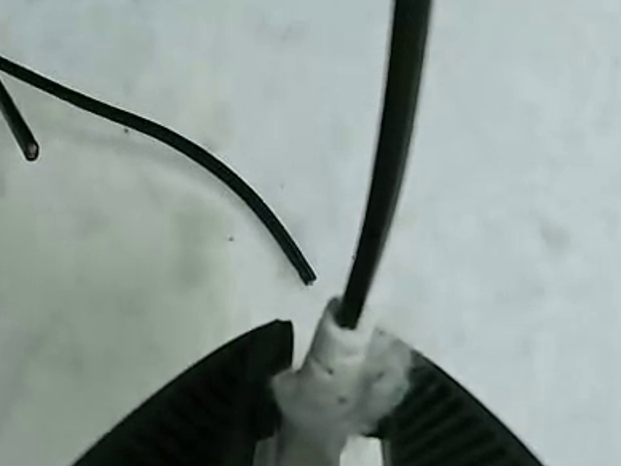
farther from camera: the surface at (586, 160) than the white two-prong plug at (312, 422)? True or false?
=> True
